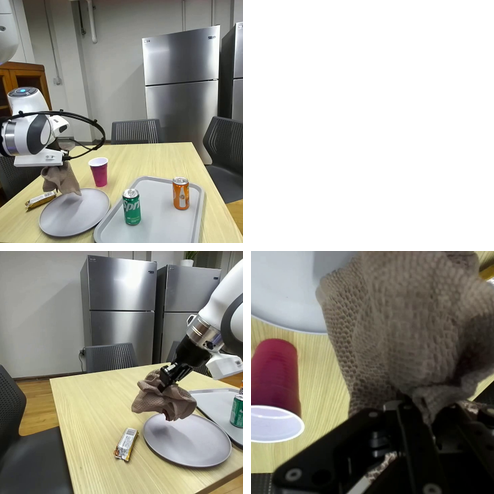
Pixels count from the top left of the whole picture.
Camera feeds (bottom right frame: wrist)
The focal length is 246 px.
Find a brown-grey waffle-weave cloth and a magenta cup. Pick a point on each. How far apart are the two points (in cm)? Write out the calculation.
Brown-grey waffle-weave cloth: at (409, 325), depth ≈ 13.1 cm
Magenta cup: at (270, 382), depth ≈ 28.7 cm
Difference across the image ≈ 14.3 cm
Depth difference = 28.7 - 13.1 = 15.6 cm
Total distance = sqrt(difference across the image^2 + depth difference^2) = sqrt(14.3^2 + 15.6^2) = 21.2 cm
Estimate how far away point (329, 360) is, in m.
0.389
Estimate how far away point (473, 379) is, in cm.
13.3
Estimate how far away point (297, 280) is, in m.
0.274
